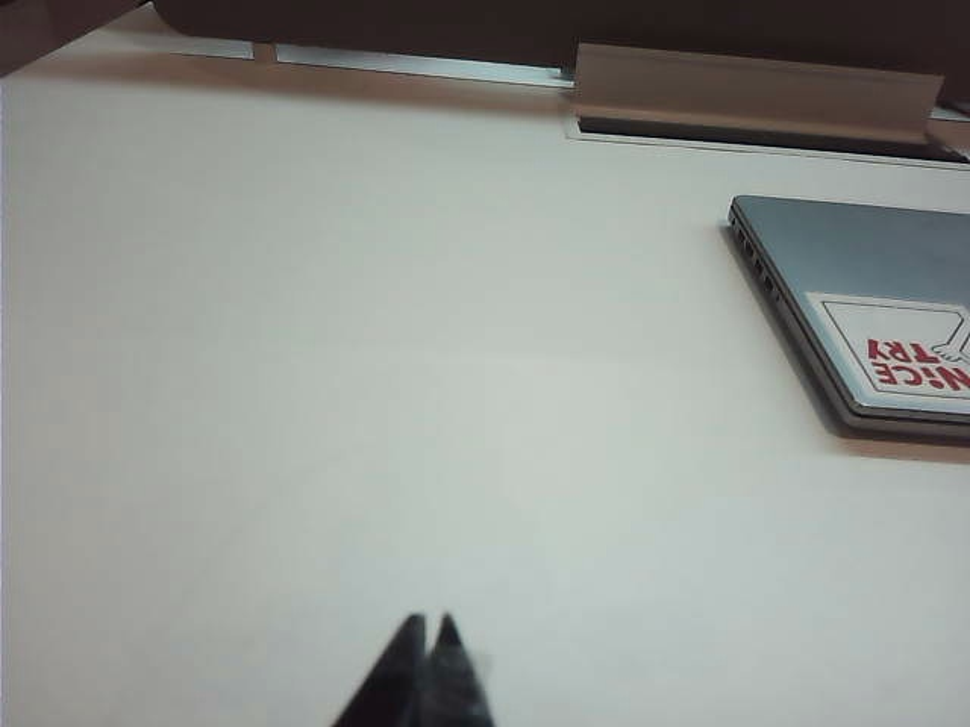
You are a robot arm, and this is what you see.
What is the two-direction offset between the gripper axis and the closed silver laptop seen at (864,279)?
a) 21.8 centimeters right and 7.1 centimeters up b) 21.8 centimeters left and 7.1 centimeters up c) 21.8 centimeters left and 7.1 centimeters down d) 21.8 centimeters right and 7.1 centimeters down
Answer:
d
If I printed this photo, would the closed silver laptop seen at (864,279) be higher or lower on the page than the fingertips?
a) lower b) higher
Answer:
b
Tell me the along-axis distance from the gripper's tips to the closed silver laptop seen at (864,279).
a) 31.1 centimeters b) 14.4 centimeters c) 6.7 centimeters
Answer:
a
